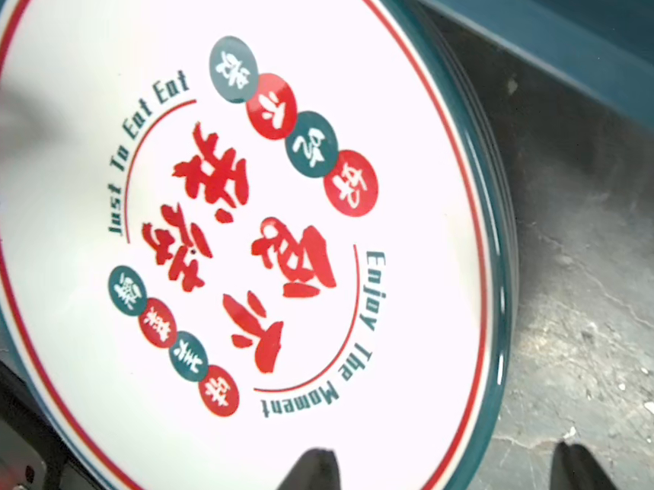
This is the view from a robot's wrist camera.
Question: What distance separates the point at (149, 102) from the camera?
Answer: About 7.1 in.

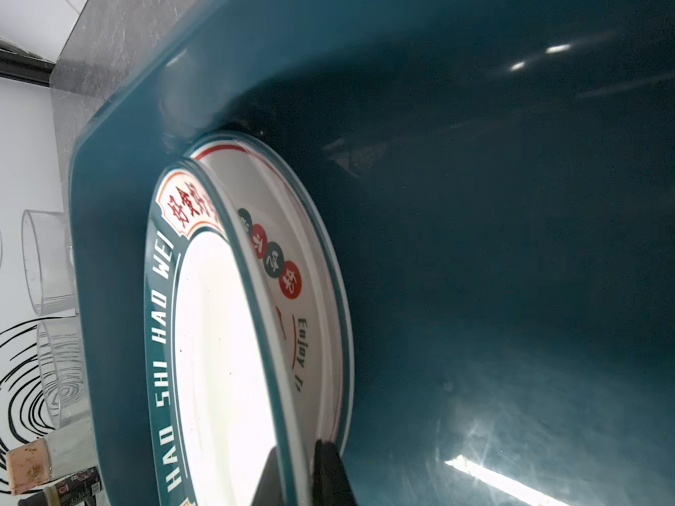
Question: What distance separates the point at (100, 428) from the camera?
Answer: About 9.2 in.

